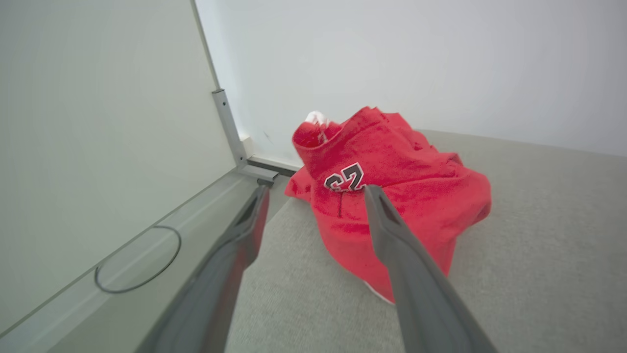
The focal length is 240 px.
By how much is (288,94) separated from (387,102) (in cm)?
33.1

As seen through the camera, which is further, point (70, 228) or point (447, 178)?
point (70, 228)

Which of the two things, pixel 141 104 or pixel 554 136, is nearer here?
pixel 554 136

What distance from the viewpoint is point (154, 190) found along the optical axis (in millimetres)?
703

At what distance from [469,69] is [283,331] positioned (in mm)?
651

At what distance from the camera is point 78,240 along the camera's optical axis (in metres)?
0.553

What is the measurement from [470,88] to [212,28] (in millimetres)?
825

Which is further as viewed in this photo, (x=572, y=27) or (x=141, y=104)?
(x=141, y=104)

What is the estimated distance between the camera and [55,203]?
1.639ft

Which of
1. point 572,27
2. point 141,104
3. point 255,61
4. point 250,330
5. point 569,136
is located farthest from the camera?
point 255,61

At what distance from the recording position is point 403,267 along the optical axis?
0.236 ft

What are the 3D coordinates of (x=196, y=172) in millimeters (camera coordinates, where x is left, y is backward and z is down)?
(409, -823, -53)

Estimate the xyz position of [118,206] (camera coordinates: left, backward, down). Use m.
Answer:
(0.524, -0.621, 0.049)

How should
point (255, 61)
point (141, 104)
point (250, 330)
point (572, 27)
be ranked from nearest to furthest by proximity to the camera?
point (250, 330), point (572, 27), point (141, 104), point (255, 61)

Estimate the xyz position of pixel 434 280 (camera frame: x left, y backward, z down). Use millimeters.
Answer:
(-33, -64, 25)

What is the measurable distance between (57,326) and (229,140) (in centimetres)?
72.8

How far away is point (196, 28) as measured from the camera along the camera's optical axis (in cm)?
73.5

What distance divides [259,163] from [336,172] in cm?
85.2

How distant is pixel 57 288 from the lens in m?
0.526

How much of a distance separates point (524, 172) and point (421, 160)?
0.740 feet

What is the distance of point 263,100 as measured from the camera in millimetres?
867

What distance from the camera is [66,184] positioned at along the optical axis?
51.2 centimetres

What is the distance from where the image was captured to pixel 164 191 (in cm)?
73.0
